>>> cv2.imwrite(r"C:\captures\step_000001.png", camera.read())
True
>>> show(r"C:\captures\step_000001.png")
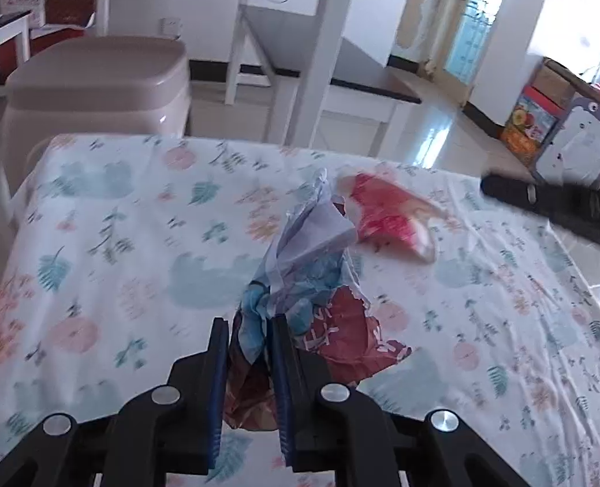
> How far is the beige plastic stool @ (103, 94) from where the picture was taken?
14.8 inches
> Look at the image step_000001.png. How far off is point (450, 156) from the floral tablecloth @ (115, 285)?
75.4 inches
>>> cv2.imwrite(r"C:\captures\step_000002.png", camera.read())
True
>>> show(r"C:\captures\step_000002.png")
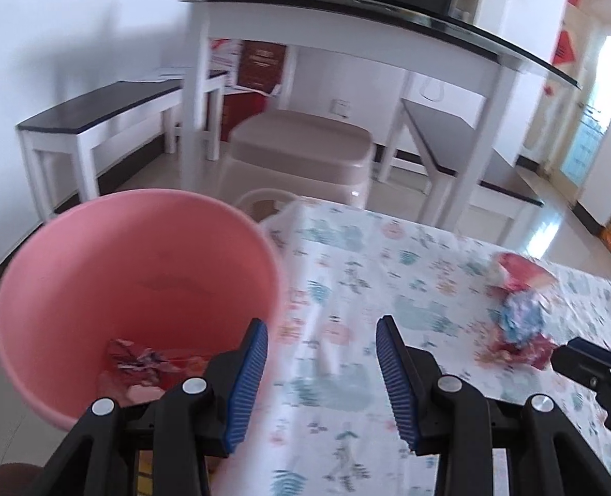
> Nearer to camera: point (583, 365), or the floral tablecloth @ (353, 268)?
point (583, 365)
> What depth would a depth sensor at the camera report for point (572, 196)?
85.7 inches
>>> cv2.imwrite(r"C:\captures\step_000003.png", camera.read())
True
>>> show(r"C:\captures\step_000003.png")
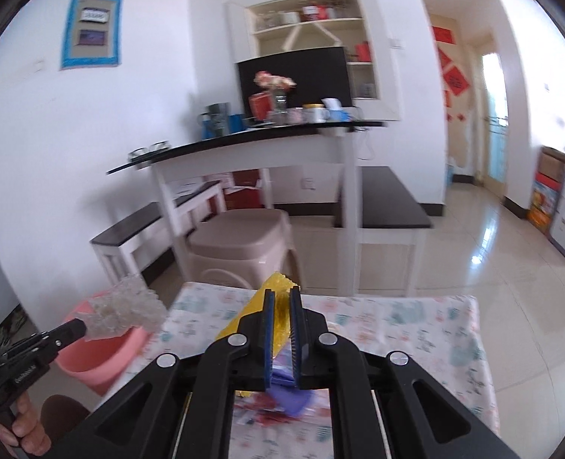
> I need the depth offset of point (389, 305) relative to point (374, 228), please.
-13.0 inches
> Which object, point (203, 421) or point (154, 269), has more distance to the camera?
point (154, 269)
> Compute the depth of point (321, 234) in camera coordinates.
64.0 inches
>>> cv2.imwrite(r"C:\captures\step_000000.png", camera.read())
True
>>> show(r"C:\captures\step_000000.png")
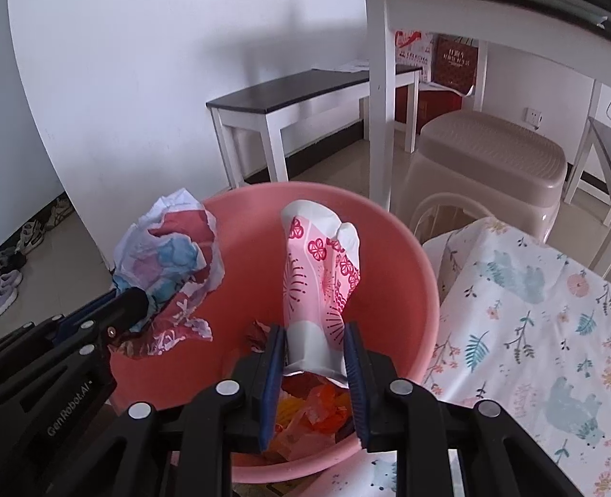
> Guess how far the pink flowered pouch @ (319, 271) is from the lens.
4.9 inches
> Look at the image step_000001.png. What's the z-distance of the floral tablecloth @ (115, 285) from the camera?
6.6 inches
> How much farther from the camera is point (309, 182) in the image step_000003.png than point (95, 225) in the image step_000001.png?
63.7 inches
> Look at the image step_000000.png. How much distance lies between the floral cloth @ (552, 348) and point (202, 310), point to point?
12.0 inches
